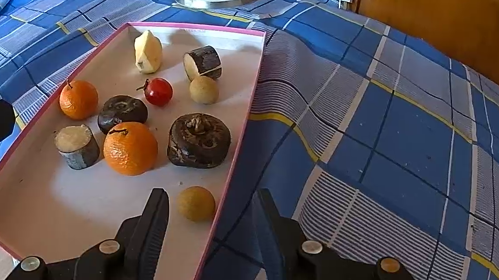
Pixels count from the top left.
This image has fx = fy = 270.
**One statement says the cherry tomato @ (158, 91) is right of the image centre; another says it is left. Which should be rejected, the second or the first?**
the first

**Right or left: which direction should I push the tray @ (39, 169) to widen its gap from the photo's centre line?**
left

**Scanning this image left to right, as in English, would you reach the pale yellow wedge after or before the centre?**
before

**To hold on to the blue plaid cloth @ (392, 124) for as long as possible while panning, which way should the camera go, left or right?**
right

